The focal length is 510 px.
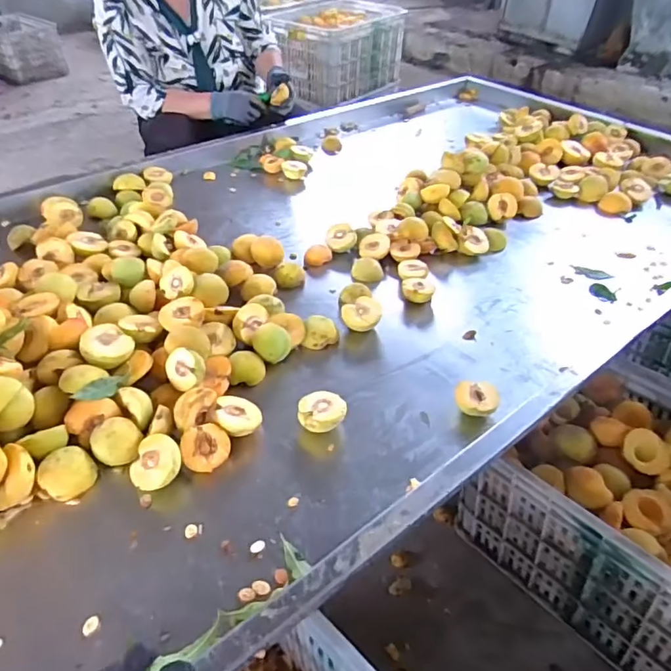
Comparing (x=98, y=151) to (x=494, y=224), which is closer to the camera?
(x=494, y=224)

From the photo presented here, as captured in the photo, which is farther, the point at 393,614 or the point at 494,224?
the point at 494,224

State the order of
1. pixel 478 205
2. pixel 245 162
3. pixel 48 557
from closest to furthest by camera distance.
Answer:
1. pixel 48 557
2. pixel 478 205
3. pixel 245 162

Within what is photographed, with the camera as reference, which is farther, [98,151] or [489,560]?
[98,151]

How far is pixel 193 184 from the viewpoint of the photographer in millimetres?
1229

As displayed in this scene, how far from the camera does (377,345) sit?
2.667 ft

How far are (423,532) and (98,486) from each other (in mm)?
609

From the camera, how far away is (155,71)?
1.352 metres

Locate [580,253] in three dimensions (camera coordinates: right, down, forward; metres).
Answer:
(0.488, -0.164, 1.020)

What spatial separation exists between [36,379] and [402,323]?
550mm

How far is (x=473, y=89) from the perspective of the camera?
168.7 centimetres

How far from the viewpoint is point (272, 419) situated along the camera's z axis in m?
0.696

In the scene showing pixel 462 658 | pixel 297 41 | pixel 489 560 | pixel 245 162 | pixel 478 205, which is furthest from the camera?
pixel 297 41

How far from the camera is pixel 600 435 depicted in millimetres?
817

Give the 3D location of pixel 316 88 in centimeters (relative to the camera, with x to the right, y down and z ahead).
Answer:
(-7.2, -94.6, 196.6)

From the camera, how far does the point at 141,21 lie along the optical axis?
129.7 centimetres

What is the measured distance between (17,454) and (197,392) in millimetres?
208

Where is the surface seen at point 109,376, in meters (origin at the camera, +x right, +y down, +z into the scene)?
(-0.299, 0.054, 0.677)

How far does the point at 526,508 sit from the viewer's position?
2.594 feet

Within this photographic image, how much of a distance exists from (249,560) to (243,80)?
138.0 cm

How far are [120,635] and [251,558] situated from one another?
0.137m

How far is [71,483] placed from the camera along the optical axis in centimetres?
59.3

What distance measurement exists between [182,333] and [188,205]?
0.536 metres
